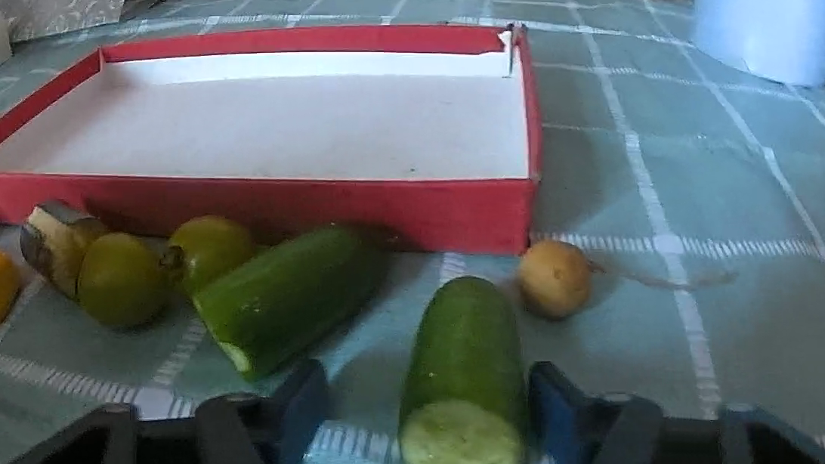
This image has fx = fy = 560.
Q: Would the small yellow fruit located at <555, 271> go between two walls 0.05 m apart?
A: Yes
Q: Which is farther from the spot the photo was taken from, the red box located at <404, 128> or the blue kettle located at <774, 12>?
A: The blue kettle
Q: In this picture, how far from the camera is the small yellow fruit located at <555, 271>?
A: Roughly 0.187 m
